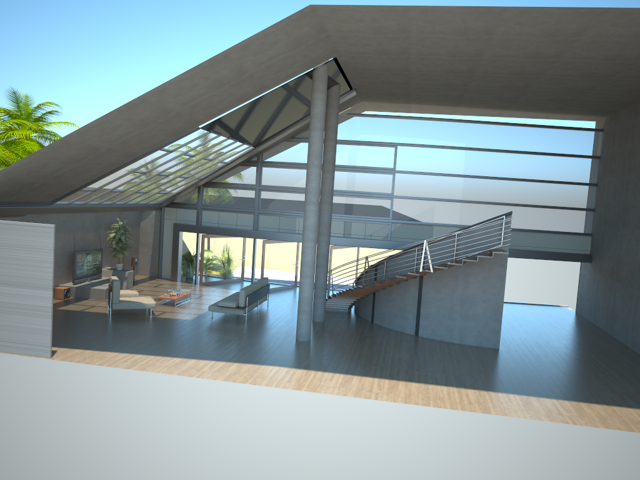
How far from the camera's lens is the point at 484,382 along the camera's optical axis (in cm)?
1172

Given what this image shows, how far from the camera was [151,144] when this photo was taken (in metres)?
13.9

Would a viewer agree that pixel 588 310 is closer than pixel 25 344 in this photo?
No

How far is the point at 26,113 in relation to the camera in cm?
2472

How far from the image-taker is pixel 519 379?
39.7 ft

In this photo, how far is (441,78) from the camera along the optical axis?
15149 mm

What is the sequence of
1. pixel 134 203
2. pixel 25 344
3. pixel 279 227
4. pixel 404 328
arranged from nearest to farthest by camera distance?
pixel 25 344 → pixel 404 328 → pixel 134 203 → pixel 279 227

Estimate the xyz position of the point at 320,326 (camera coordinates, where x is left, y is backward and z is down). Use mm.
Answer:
(-27, -15824, 2471)

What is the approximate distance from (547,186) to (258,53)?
1283 centimetres

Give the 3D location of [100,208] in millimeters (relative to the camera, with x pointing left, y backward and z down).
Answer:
(6940, -17558, -1000)

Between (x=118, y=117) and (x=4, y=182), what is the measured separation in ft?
10.1

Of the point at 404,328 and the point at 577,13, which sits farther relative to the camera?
the point at 404,328

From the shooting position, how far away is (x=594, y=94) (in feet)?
51.9

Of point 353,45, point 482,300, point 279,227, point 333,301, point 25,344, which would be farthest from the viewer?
point 279,227

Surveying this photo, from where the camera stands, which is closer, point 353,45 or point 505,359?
point 353,45

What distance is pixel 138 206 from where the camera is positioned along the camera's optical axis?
64.8 feet

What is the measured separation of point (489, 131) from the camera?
19.6 m

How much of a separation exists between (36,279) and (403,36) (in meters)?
9.07

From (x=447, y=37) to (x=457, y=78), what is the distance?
3.75 m

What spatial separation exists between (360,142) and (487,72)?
6.38m

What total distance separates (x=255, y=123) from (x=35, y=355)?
8440 mm

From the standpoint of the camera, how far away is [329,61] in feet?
44.5

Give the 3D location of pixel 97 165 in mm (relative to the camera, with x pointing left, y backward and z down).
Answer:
(5482, -13637, -1838)
